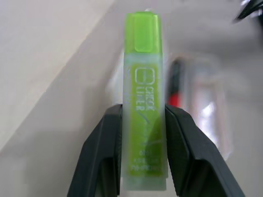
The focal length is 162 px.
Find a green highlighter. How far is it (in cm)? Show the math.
Position in the image: (144, 103)
Opposite edges: (123, 101), (163, 101)
Span in pixels = 163 - 123 = 40 px
Actual span ≈ 2.1 cm
Depth = focal length * actual span / span in pixels = 162 * 2.1 / 40 = 8.5 cm
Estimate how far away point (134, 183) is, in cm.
7.7
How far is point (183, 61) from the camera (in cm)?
28.7
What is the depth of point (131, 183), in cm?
7.7
